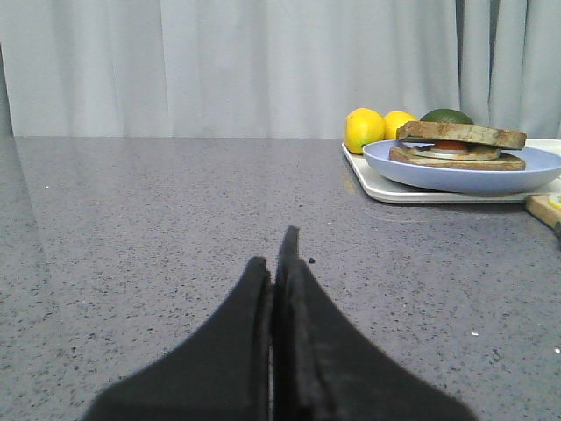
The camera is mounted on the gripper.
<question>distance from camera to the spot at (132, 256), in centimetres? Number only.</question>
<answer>35.7</answer>
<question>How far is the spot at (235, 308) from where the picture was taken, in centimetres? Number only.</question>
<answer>9.0</answer>
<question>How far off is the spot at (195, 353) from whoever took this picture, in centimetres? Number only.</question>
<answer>7.0</answer>
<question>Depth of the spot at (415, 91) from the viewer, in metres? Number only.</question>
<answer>0.757</answer>
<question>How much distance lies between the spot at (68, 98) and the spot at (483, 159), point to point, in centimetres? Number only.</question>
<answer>67.4</answer>
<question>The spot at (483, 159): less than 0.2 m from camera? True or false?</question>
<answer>false</answer>
